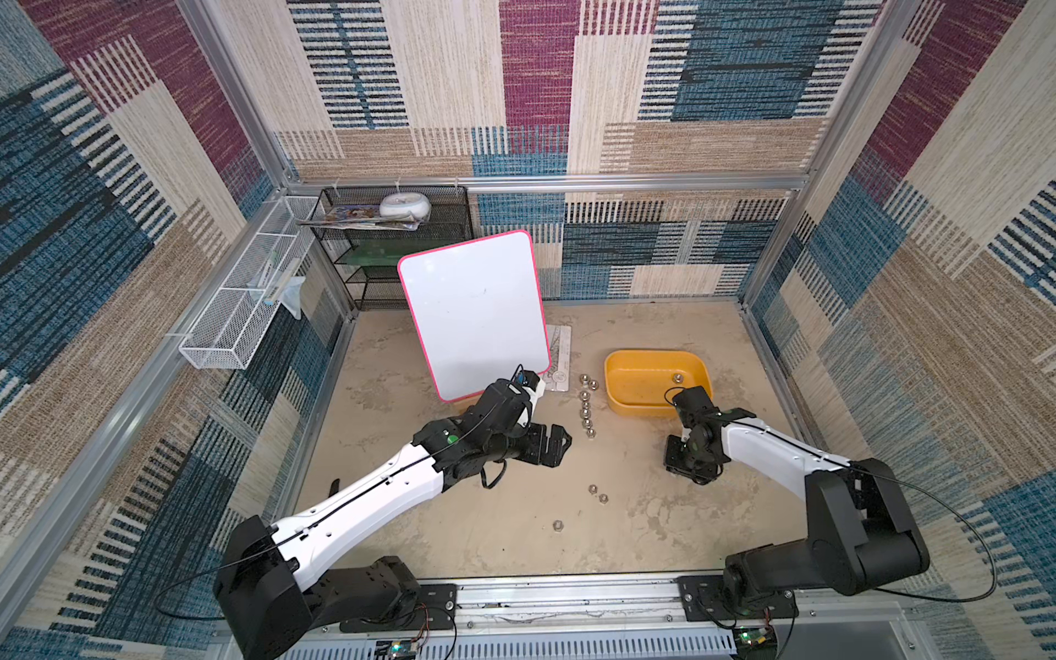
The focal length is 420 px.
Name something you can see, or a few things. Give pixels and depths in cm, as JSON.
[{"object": "magazine on shelf", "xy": [356, 217], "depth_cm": 93.2}, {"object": "white round device", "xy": [392, 207], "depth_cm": 90.6}, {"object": "black wire shelf rack", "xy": [367, 263], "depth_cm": 93.9}]
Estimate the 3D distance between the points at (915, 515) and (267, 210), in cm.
137.1
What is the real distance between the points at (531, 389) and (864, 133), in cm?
83.1
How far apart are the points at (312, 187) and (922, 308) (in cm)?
121.2
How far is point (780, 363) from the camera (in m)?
1.127
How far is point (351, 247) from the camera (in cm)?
106.4
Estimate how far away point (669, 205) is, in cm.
103.8
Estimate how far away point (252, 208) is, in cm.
85.9
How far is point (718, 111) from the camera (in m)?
0.857
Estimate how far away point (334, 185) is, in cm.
92.7
